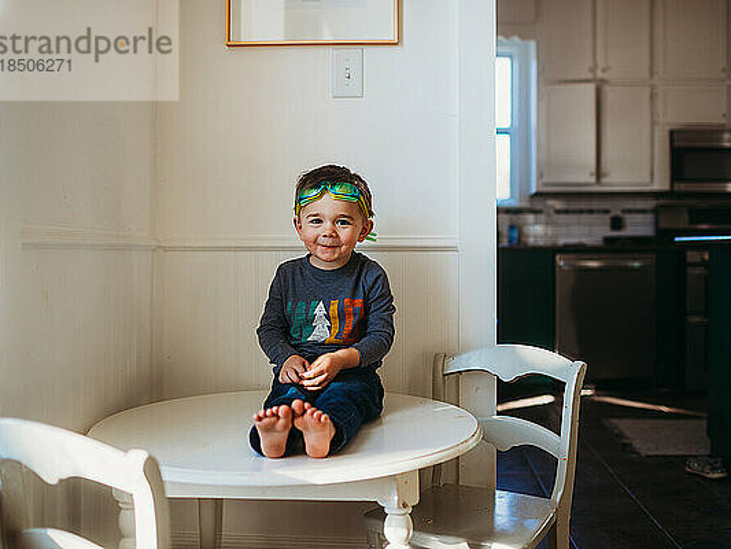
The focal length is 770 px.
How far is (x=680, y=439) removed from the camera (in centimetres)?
357

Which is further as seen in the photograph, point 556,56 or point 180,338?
point 556,56

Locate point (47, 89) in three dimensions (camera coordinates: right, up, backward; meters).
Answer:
(-0.56, 0.33, -1.37)

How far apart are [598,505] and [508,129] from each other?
3.30 metres

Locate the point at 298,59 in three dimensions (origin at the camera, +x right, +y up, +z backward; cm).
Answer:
(-17, 53, -191)

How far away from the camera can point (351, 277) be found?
64.3 inches

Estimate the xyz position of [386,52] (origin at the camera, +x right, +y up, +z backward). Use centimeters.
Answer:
(5, 54, -188)

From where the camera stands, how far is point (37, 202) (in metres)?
1.33

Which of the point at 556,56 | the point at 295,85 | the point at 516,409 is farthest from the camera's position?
the point at 556,56

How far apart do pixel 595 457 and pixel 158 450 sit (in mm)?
2443

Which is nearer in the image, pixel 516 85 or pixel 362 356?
pixel 362 356

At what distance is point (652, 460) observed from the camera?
3241mm

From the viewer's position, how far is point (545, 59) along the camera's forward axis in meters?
5.10

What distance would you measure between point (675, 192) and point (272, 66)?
3.95 m

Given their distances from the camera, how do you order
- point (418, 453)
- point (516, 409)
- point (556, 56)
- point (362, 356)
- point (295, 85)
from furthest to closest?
1. point (556, 56)
2. point (516, 409)
3. point (295, 85)
4. point (362, 356)
5. point (418, 453)

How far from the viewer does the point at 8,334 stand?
1.23 metres

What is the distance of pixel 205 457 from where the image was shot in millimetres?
1229

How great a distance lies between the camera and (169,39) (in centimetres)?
191

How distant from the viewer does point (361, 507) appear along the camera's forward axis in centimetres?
190

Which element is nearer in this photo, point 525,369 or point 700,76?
point 525,369

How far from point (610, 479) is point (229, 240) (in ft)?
6.14

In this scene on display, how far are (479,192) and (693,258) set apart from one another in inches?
135

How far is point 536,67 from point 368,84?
11.6ft
